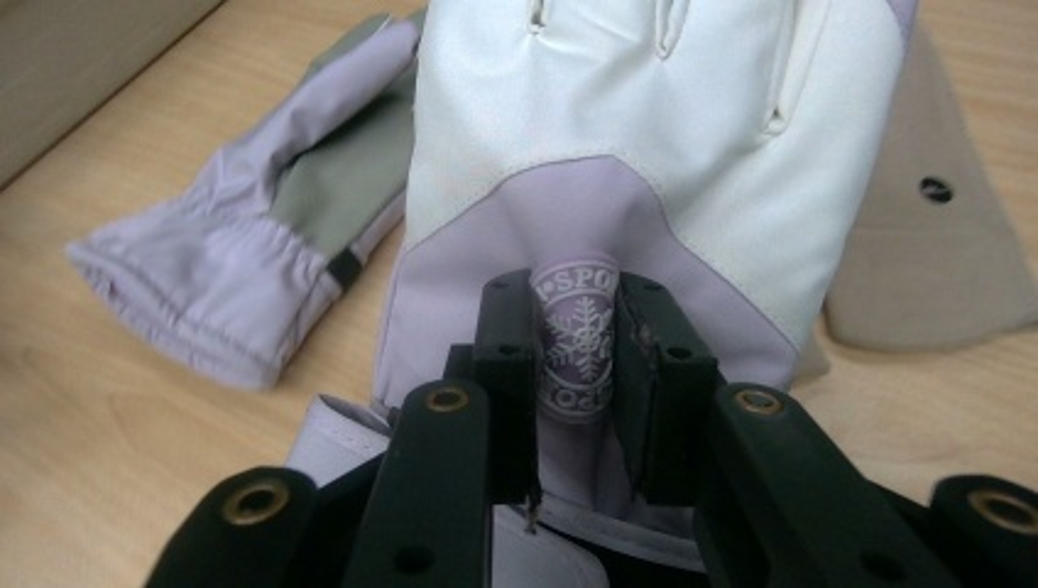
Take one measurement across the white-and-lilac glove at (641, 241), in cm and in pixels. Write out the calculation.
Real size ≈ 10.0 cm
Opposite edges: (411, 178), (824, 291)
Apparent size = √((824 - 411)² + (291 - 178)²) = 428 px
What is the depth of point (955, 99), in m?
0.268
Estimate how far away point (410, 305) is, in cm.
13.8
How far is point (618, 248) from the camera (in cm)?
10.4
